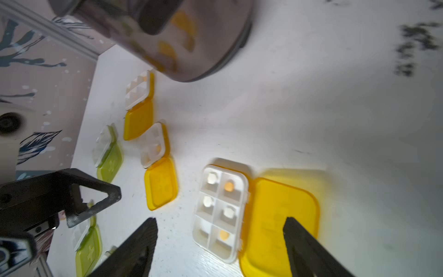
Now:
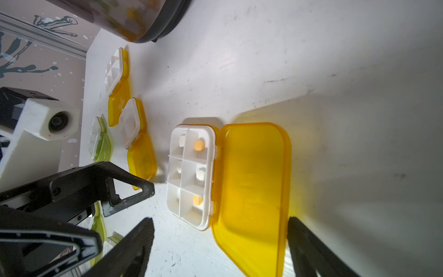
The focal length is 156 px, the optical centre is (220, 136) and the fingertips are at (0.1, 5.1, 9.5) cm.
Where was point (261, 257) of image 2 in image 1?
out of view
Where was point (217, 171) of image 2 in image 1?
[247, 213]
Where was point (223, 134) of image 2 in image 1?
[255, 183]
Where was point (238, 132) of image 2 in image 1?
[270, 185]
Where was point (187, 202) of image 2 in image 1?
[213, 235]
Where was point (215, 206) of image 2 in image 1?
[243, 243]
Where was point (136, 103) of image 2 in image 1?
[162, 128]
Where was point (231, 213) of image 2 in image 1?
[256, 251]
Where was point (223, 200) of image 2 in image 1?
[250, 239]
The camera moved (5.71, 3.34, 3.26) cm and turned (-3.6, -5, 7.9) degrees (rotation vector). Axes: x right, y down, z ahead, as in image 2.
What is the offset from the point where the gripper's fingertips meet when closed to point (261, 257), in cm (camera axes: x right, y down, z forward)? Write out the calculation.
Same point in image 1: out of view, so can't triangulate
Depth ≈ 11.7 cm
Right of the camera ≈ 3.1 cm
Down from the camera ≈ 8.4 cm
From the fingertips = (right, down, depth) - fingertips = (3.1, 8.4, 11.7) - (0.1, 5.1, 9.5) = (3.0, 3.3, 2.2) cm
Would the fingertips close on that exact spot? no
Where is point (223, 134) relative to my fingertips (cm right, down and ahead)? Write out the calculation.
Same point in image 1: (255, 183)
Lens distortion: small
Corrected for the turn = (255, 183) rotated by (3.6, 5, -7.9) degrees = (274, 167)
Shift in x = 274 - 223 = 51 px
Pixels from centre = 274 - 220 = 54 px
Depth = (focal length · move right - pixels from centre · move ahead) / shift = (156 · 5.71 - 54 · 3.26) / 51 = (890.76 - 176.04) / 51 = 714.72 / 51 = 14.0 cm
Right of the camera = (x - centre x) · depth / focal length = (223 - 220) · 14.0 / 156 = 0.3 cm
Down from the camera = (y - centre y) · depth / focal length = (134 - 136) · 14.0 / 156 = -0.2 cm
From the fingertips = (right, down, depth) - fingertips = (0.3, -0.2, 14.0) - (0.1, 5.1, 9.5) = (0.2, -5.3, 4.5) cm
Would the fingertips close on that exact spot? no
